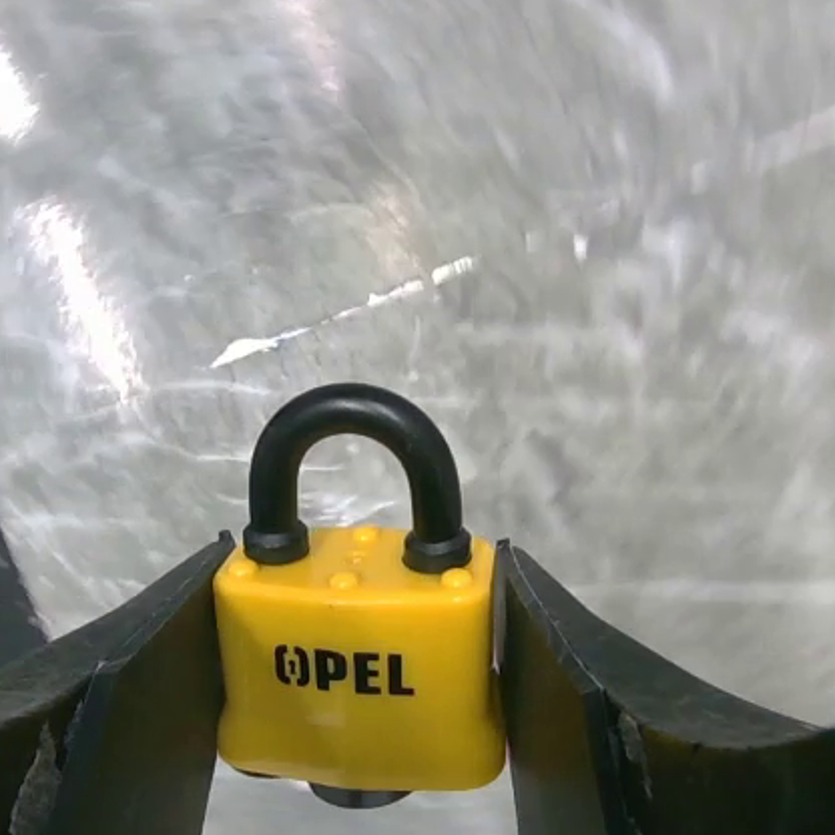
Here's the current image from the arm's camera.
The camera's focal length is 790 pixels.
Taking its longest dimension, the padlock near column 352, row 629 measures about 2.5 inches.
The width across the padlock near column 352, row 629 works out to 1.7 inches.
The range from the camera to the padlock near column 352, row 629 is 4.6 inches.
